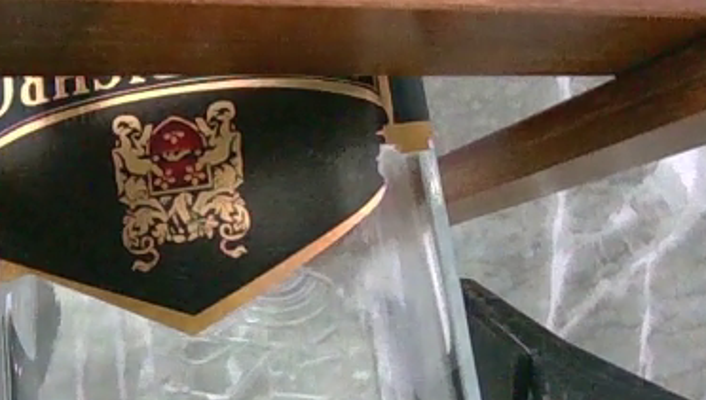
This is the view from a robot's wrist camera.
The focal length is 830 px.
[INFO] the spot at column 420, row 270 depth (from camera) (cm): 9.6
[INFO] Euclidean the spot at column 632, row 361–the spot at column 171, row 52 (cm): 14.5
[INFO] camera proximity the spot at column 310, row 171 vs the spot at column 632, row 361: spot at column 310, row 171
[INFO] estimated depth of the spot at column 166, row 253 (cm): 8.9
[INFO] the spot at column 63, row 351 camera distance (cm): 8.8
